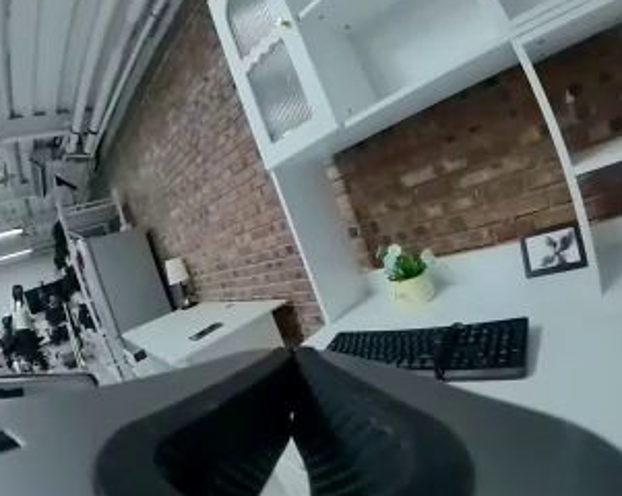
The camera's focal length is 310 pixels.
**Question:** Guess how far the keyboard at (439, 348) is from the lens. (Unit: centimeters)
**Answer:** 55.1 cm

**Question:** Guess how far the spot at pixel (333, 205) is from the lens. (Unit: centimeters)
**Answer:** 108.8 cm

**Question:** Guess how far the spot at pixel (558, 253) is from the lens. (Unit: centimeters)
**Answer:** 65.7 cm

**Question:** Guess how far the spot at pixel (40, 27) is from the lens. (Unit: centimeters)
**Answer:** 142.3 cm

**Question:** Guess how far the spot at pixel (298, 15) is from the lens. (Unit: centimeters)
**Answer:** 67.2 cm

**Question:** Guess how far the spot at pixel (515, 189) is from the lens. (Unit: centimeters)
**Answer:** 76.9 cm

